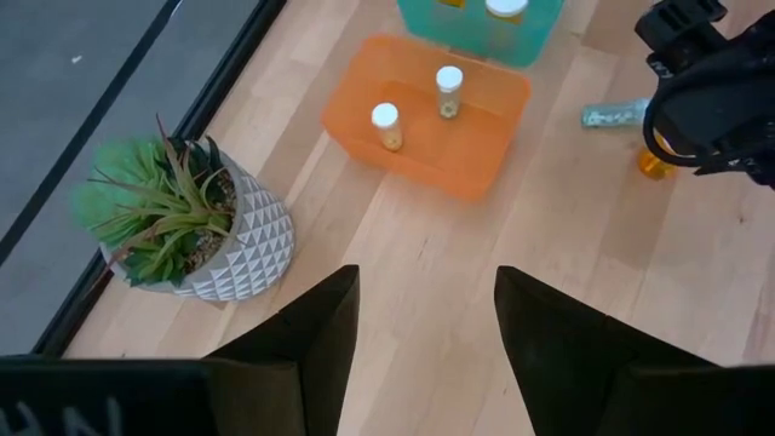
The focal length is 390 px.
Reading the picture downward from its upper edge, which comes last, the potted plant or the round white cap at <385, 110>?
the potted plant

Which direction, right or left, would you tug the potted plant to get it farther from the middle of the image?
left

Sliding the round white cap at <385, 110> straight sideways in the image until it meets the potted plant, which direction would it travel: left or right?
left

